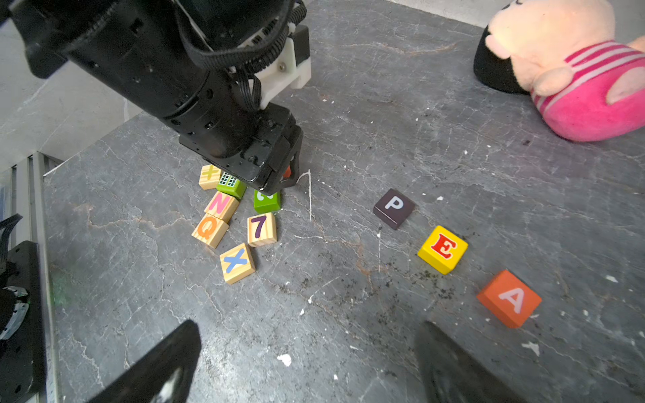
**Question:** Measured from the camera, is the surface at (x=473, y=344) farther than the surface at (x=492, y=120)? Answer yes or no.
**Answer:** No.

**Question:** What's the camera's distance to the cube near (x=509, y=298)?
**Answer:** 181 mm.

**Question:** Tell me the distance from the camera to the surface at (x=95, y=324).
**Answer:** 248 mm.

